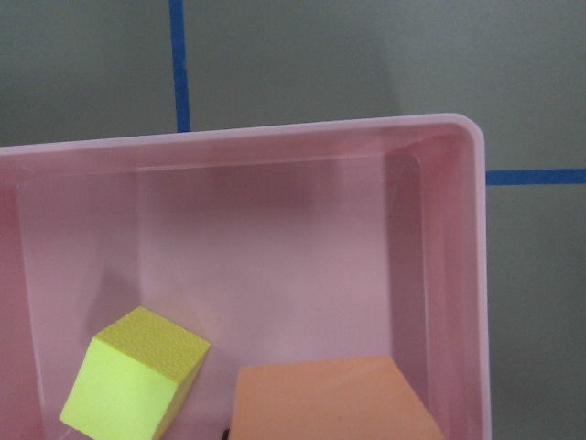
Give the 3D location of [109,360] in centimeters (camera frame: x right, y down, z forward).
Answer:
(-10.9, 8.4, 24.9)

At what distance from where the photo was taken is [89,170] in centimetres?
29.9

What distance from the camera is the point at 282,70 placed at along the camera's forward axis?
0.938ft

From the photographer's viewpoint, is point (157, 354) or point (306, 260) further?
point (306, 260)

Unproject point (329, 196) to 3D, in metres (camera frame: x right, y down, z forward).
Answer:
(0.024, -0.015, 0.286)

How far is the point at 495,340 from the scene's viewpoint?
0.285 metres

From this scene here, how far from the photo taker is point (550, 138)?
0.270 meters

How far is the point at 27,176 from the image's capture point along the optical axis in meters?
0.306

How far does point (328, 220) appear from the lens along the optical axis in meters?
0.287

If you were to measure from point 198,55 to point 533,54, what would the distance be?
0.720ft

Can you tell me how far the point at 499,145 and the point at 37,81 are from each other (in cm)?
32.6

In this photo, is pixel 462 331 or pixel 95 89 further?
pixel 95 89

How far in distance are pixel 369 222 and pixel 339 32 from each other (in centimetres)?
12.7

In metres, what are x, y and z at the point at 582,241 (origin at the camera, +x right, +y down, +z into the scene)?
(0.188, 0.015, 0.274)

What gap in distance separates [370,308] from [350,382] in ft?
0.379

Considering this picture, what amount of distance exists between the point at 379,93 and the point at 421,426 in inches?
8.00

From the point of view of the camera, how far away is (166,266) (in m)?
0.304

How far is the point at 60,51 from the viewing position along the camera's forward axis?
30.3 cm

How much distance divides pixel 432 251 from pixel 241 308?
13.6cm

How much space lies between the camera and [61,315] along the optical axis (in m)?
0.318

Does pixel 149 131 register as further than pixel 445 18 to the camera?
Yes

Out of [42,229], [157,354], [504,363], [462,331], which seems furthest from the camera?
[42,229]

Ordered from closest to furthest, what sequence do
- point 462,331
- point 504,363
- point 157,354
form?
point 462,331 → point 157,354 → point 504,363
